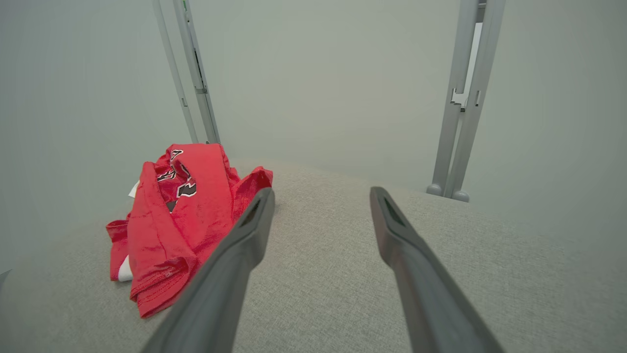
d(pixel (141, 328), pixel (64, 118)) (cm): 87
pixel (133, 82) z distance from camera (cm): 86
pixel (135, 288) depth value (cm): 25
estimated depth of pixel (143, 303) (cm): 24
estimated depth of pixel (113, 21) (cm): 77
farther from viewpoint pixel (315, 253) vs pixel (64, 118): pixel (64, 118)
